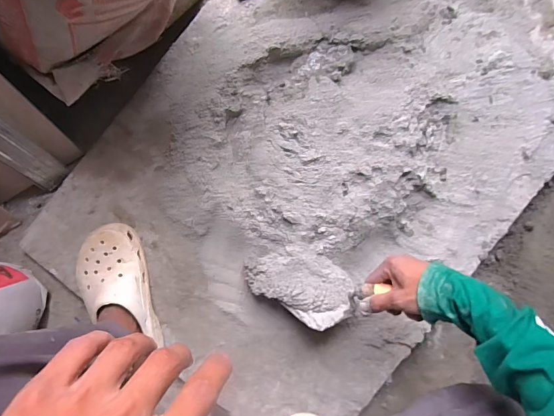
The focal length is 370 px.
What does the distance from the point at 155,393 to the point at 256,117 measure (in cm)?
50.5

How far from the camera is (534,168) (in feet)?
2.246

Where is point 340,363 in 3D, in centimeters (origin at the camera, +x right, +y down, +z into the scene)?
(10.7, 26.5, 64.4)

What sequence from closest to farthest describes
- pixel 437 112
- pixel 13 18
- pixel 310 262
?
pixel 13 18, pixel 310 262, pixel 437 112

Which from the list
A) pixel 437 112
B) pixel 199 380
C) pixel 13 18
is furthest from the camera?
pixel 437 112

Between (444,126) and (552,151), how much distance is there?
7.55 inches

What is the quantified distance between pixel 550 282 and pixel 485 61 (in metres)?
0.399

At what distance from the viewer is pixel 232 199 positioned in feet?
1.971

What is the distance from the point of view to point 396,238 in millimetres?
649

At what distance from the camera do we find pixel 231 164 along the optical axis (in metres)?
0.617

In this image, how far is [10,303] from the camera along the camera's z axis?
1.720 feet

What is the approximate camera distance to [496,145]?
67.7 cm

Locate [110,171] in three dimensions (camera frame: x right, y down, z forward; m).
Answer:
(-0.288, -0.064, 0.618)

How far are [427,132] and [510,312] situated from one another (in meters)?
0.326

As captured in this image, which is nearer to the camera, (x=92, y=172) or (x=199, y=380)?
(x=199, y=380)

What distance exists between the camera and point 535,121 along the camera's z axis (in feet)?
2.235

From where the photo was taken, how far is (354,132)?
614 mm

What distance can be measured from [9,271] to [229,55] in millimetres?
508

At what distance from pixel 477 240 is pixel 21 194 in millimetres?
798

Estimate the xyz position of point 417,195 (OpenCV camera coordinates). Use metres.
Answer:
(0.229, -0.019, 0.645)

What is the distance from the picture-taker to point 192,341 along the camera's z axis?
622mm

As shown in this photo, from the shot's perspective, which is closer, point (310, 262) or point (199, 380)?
point (199, 380)
